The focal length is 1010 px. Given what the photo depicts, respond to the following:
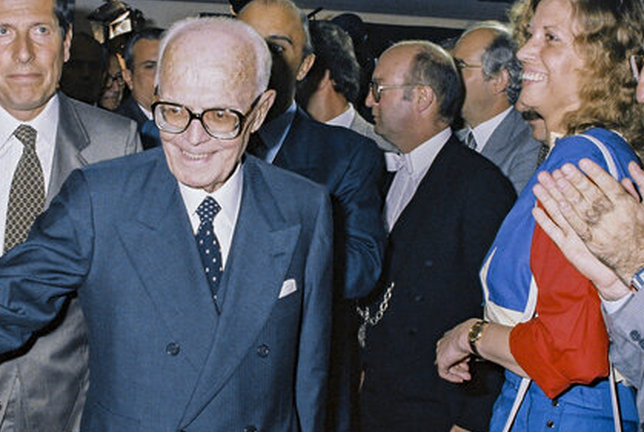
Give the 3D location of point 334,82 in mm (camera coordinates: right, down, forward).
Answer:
(54, -618, 4696)

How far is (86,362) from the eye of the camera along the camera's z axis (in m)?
2.49

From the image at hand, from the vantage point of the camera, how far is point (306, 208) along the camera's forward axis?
219cm

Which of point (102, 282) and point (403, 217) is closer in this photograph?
point (102, 282)

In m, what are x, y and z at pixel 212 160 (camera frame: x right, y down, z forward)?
(-0.22, -0.11, 2.05)

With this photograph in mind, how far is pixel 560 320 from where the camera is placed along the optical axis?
2.17 m

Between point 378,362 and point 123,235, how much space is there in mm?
1841

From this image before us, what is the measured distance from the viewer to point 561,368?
7.14ft

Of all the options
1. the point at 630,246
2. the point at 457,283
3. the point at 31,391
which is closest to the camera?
the point at 630,246

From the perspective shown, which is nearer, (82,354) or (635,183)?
(635,183)

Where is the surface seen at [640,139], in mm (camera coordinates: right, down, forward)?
(761, -184, 2492)

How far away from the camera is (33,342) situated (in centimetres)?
239

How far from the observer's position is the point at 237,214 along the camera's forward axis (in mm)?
2126

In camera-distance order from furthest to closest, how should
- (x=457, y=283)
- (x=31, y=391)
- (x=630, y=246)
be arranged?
(x=457, y=283)
(x=31, y=391)
(x=630, y=246)

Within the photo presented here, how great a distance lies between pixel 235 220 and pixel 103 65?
5749 mm

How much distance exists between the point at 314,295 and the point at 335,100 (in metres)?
2.61

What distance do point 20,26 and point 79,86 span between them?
15.3 ft

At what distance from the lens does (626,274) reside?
1908 millimetres

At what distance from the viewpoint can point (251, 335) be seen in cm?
200

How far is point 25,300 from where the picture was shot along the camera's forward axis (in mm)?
2004

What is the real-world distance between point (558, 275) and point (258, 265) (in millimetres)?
644

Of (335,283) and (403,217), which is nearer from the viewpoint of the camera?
(335,283)

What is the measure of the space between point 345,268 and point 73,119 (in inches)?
32.1
